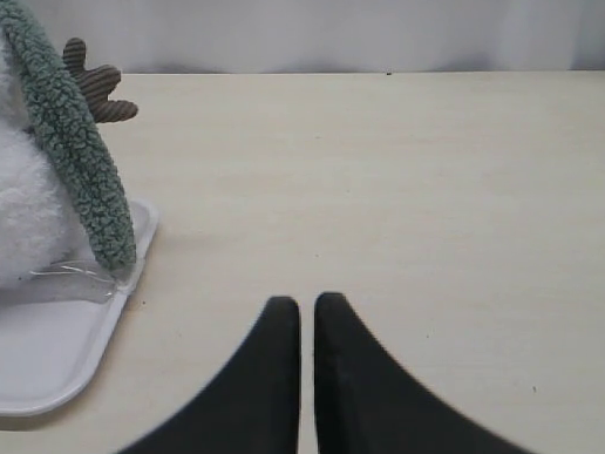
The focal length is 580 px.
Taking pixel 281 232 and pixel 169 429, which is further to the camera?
pixel 281 232

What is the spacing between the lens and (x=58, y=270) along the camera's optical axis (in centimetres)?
39.5

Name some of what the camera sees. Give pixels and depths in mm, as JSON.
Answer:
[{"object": "tray", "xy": [5, 354], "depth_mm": 345}]

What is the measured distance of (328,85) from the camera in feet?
2.253

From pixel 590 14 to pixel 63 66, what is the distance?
61.9 centimetres

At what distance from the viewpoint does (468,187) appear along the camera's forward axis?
1.673 ft

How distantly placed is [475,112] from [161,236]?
0.379 meters

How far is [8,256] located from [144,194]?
0.561 feet

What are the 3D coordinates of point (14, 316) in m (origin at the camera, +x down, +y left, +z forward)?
(0.057, 0.184, 0.370)

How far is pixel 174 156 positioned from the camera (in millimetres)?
541

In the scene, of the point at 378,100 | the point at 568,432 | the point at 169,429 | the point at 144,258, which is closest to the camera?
the point at 169,429

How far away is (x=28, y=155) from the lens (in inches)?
12.80

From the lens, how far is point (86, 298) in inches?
15.04

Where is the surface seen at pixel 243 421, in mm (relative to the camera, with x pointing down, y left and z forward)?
(23, 7, 70)

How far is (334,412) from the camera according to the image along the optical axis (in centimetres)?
8.4

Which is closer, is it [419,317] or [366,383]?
[366,383]

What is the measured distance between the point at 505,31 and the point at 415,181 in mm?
300

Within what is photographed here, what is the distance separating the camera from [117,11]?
66.5cm
